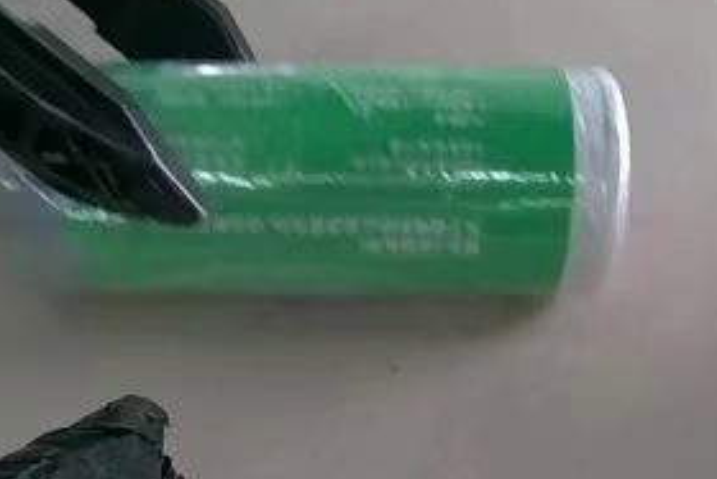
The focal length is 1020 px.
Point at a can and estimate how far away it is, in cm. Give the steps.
Position in the image: (331, 185)
Opposite edges: (312, 296), (317, 66)
Size in pixels = sqrt((317 - 312)^2 + (296 - 66)^2) = 230 px
Physical size ≈ 5.4 cm
Distance from the camera = focal length * physical size / size in pixels = 1020 * 5.4 / 230 = 23.9 cm
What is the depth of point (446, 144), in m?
0.230
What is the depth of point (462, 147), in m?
0.230
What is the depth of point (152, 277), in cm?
23.5
